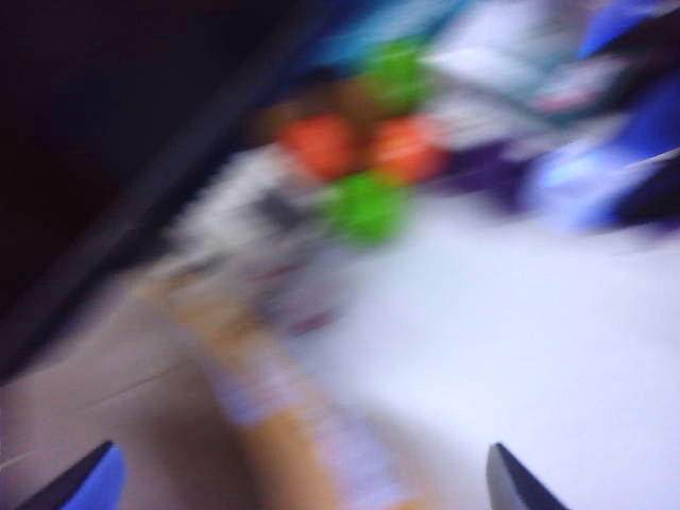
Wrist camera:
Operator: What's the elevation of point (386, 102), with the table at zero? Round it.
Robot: 10cm
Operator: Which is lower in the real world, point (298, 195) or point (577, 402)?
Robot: point (577, 402)
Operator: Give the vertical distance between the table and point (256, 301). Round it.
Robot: 5cm
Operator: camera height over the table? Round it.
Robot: 45cm
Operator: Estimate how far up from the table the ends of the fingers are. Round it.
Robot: 35cm
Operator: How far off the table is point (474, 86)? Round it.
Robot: 9cm
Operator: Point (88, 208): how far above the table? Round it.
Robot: 21cm
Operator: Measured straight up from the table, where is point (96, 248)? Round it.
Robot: 18cm
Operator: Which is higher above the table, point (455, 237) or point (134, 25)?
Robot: point (134, 25)
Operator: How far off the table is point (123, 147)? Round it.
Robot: 23cm
